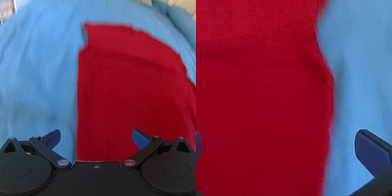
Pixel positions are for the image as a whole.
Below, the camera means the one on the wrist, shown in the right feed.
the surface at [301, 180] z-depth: 19.2 cm
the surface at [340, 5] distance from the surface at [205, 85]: 21.3 cm
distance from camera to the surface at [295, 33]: 28.8 cm
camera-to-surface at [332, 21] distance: 31.3 cm
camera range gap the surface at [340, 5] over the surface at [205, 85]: 8.7 cm
